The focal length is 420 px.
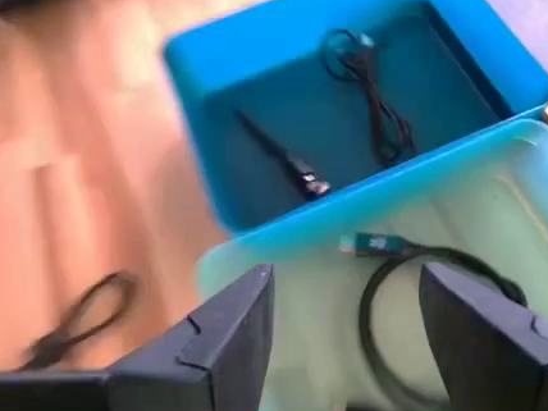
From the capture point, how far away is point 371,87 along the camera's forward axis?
1.146ft

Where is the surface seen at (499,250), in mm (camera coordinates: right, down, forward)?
(172, 34, 299)

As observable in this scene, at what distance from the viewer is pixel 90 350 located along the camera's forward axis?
32.8 centimetres

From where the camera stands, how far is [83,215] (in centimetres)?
37.5

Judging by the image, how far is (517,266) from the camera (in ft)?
0.958

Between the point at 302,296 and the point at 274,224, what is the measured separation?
0.077m

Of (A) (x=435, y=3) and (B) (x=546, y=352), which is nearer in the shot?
(B) (x=546, y=352)

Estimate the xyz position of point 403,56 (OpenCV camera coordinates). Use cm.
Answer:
(12.2, -13.9, 37.8)

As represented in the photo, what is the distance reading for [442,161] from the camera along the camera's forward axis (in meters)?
0.275

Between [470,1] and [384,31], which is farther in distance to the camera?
[384,31]

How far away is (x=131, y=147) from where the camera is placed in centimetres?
39.5

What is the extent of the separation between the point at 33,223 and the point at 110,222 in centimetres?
7.0

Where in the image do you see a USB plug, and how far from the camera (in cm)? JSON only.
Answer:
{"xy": [373, 243], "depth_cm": 31.0}

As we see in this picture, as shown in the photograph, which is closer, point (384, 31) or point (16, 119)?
point (384, 31)

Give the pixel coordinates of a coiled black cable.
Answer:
(410, 316)

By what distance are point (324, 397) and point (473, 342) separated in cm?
23.8

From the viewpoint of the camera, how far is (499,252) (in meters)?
0.298

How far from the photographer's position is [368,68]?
1.160 ft

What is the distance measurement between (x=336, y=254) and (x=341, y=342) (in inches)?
2.61
